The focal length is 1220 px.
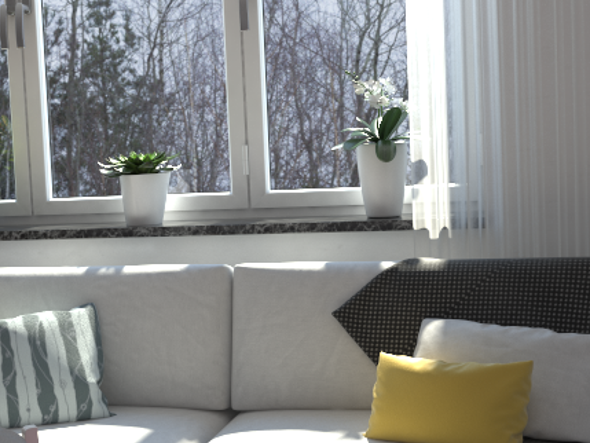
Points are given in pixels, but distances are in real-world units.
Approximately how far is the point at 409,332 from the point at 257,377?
430 mm

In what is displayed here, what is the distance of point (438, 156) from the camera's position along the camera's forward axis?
3.52m

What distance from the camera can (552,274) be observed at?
10.6 feet

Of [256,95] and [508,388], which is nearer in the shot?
[508,388]

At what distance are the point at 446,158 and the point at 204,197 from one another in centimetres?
85

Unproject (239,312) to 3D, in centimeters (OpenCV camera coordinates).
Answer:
(-15, 25, 338)

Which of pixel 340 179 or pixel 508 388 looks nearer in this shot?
pixel 508 388

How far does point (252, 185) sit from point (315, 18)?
56cm

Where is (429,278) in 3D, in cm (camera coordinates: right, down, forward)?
(35, 15, 327)

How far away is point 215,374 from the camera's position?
336 cm

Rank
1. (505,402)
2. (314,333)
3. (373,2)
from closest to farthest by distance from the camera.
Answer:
(505,402)
(314,333)
(373,2)

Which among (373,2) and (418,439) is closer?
(418,439)

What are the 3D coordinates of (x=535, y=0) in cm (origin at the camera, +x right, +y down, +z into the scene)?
(65, -60, 344)

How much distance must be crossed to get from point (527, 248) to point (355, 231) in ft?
1.63

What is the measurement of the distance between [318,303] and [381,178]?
0.54 meters

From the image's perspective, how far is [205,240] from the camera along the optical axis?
12.3ft

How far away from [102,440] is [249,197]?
3.87 feet

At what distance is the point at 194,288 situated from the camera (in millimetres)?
3409

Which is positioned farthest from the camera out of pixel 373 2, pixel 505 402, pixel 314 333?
pixel 373 2

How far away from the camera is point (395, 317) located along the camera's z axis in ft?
10.7

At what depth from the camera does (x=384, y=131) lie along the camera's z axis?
145 inches

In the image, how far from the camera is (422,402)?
2850mm

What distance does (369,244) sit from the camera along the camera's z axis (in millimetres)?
3647
